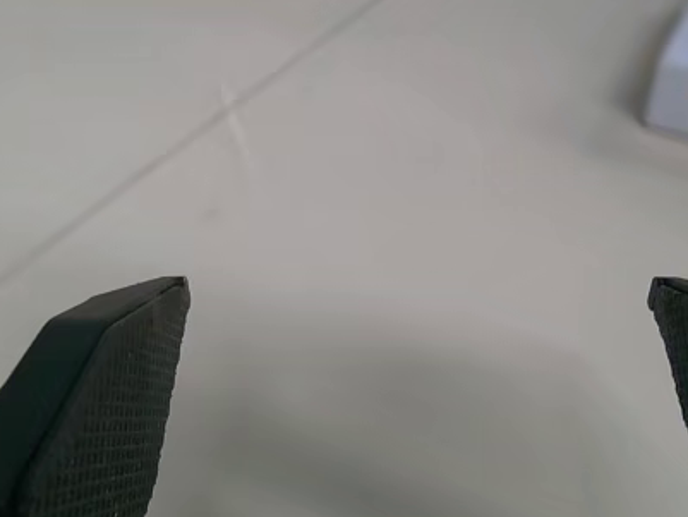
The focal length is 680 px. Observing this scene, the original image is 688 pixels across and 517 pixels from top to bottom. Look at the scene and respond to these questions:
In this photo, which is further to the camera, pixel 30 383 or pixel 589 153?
pixel 589 153

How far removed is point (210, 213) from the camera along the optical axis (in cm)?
23.5

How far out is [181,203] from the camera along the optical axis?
0.240 metres

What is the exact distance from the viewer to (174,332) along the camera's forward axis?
0.099 metres

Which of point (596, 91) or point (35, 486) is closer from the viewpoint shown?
point (35, 486)

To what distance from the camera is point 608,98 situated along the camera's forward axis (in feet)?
0.805

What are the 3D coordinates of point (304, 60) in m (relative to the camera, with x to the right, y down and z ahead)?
(-0.017, -0.086, 0.291)

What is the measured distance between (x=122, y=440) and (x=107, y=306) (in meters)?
0.017

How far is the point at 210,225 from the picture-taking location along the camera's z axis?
230 millimetres

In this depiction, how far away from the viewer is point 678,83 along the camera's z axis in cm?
21.9

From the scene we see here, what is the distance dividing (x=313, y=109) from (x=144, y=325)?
195mm

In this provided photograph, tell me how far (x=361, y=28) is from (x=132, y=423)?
0.257 m

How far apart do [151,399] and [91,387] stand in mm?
19

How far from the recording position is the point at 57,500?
61mm

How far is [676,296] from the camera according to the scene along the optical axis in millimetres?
94

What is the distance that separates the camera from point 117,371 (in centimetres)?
7.5

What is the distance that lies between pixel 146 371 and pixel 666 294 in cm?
7.4

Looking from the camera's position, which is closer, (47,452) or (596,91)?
(47,452)

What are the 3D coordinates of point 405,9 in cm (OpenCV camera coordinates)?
(2.9, -11.5, 30.9)

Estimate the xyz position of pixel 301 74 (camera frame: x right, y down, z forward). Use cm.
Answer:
(-1.8, -7.8, 28.5)

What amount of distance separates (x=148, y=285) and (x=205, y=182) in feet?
0.496
